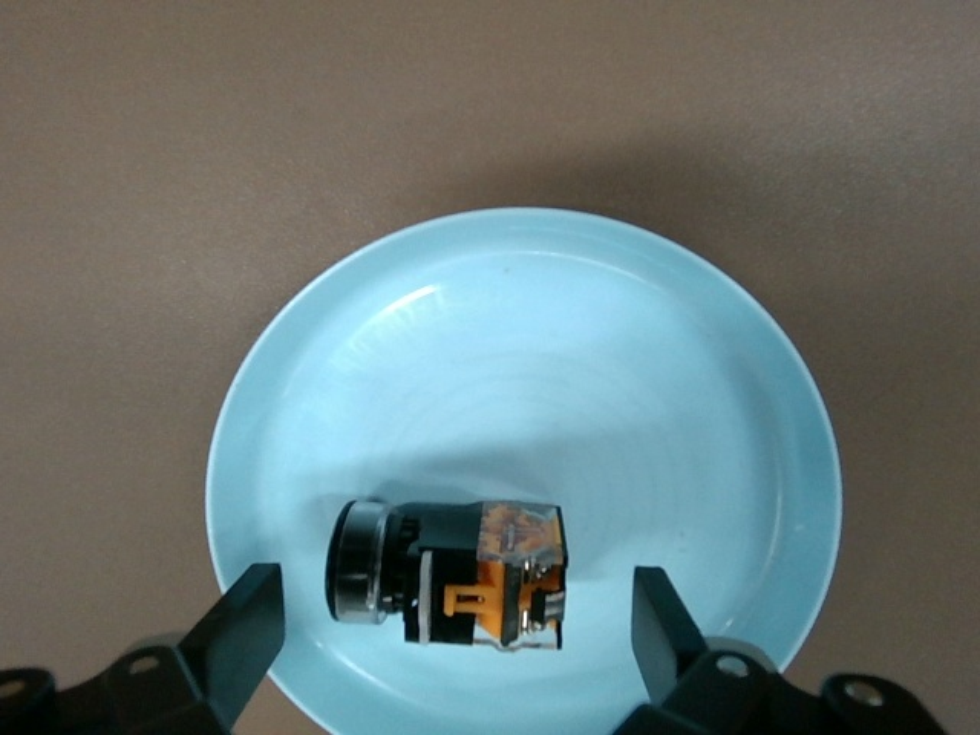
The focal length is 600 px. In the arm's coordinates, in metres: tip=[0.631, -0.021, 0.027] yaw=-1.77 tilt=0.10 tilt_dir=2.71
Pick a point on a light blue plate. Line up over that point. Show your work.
Light blue plate: pixel (548, 356)
Where the gripper would land: (457, 598)
Gap right in the image ≈ 0.027 m
Gap up in the image ≈ 0.064 m
Image right, in the arm's axes = (cos(yaw), sin(yaw)) = (cos(-1.77), sin(-1.77)) = (-0.198, -0.980)
Image up, in the arm's axes = (-sin(yaw), cos(yaw)) = (0.980, -0.198)
Move = gap right * image right + gap up * image up = 0.027 * (-0.198, -0.980) + 0.064 * (0.980, -0.198) = (0.057, -0.039) m
New position = tip + move = (0.631, -0.021) + (0.057, -0.039) = (0.688, -0.060) m
Length of the move = sqrt(0.057^2 + (-0.039)^2) = 0.069 m
Lined up to begin with (within 0.02 m)? 0.069 >= 0.02, so no
